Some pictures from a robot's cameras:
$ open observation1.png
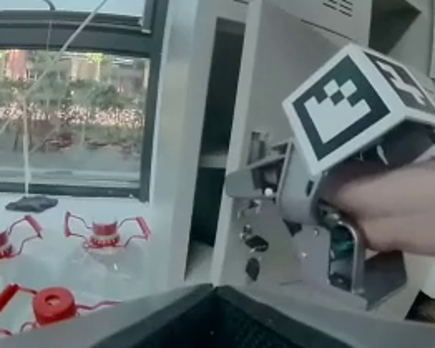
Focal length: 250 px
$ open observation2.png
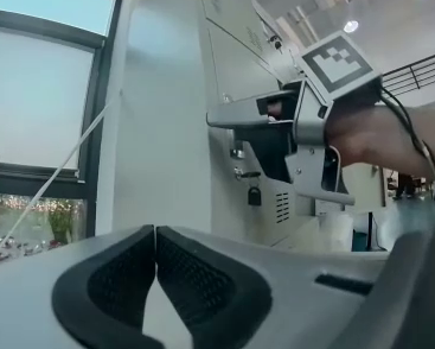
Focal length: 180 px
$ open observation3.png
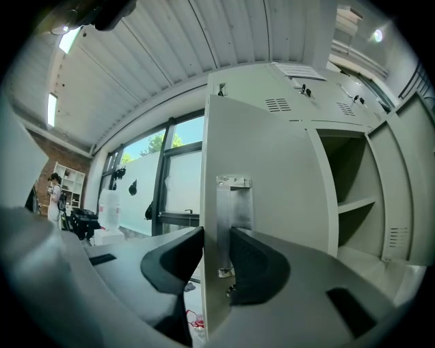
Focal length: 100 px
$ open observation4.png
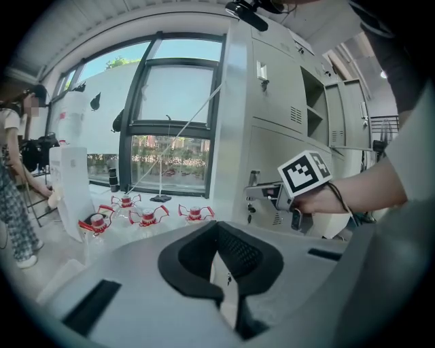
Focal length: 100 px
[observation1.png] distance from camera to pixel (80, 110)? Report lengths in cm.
97.4cm
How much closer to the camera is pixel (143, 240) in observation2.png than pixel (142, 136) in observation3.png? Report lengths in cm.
168.6cm
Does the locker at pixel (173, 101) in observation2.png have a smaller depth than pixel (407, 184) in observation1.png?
Nope
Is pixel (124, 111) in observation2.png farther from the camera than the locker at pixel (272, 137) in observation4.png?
Yep
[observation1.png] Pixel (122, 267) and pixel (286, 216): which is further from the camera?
Pixel (122, 267)
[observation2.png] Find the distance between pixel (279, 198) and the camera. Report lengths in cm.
40.7cm
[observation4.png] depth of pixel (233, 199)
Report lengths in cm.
35.3cm
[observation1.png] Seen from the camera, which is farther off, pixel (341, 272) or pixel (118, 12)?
Pixel (118, 12)
